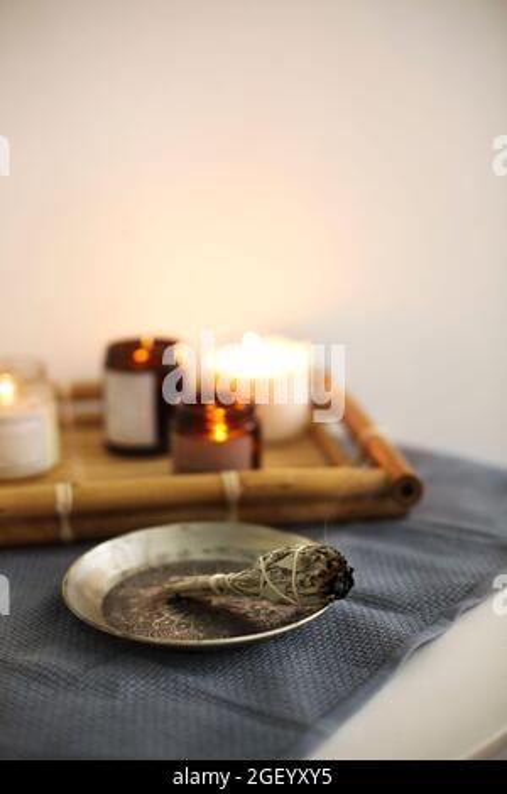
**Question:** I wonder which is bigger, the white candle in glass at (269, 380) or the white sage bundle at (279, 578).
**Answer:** white sage bundle

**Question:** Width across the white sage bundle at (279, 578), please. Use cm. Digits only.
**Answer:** 3.0

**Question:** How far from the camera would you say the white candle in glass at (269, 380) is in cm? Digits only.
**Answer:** 114.8

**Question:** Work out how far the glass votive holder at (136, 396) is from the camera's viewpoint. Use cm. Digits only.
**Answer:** 111.0

